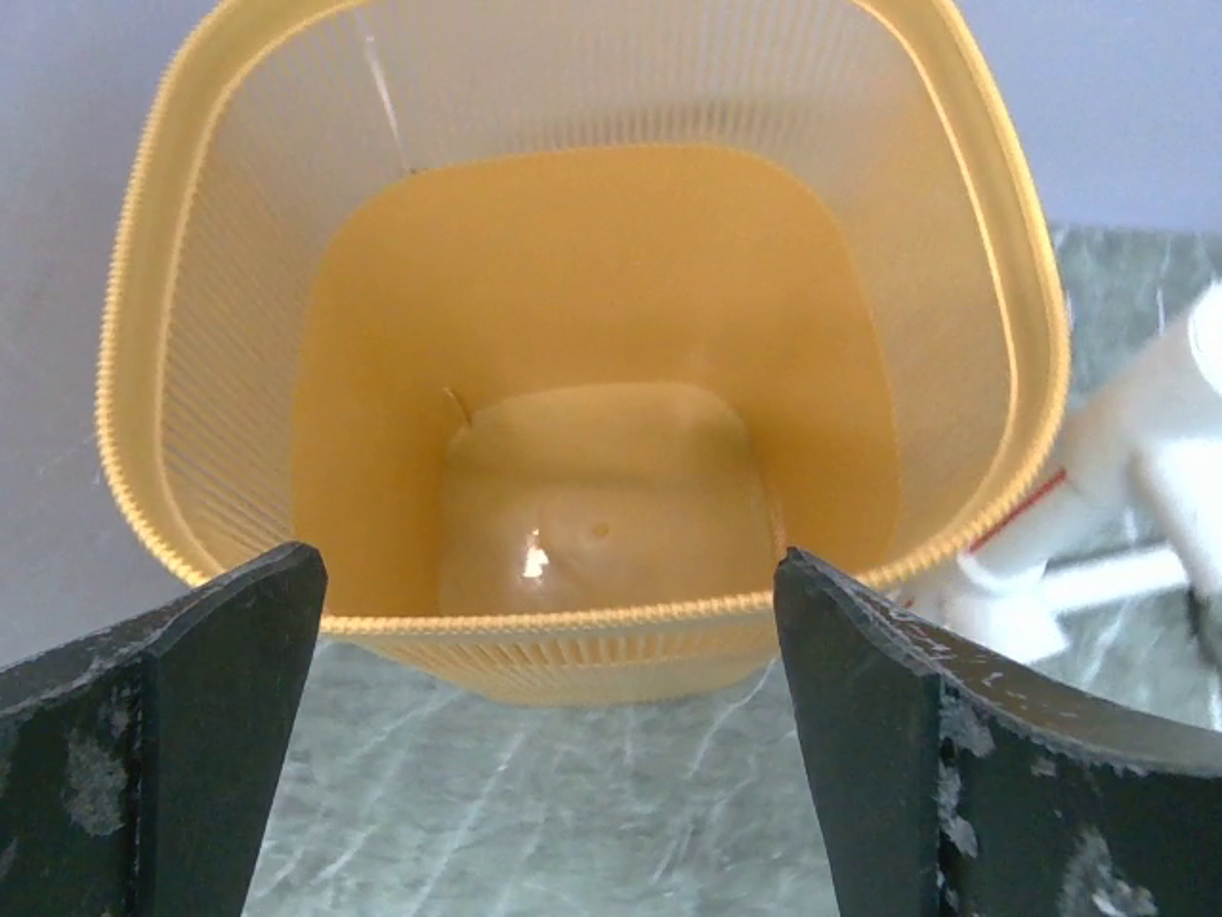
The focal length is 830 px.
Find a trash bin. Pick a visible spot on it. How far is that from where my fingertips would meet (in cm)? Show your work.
Where the fingertips would meet: at (544, 561), depth ≈ 14.9 cm
Trash bin: at (583, 323), depth ≈ 46.9 cm
Forward = object depth - fingertip depth = 46.9 - 14.9 = 32.0 cm
Right of the fingertips ≈ 0.9 cm
Down from the fingertips ≈ -9.7 cm
Total distance = √(forward² + right² + down²) = √(32.0² + 0.9² + (-9.7)²) = 33.4 cm
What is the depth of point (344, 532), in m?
0.35
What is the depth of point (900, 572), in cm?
18.2
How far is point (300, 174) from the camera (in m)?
0.31
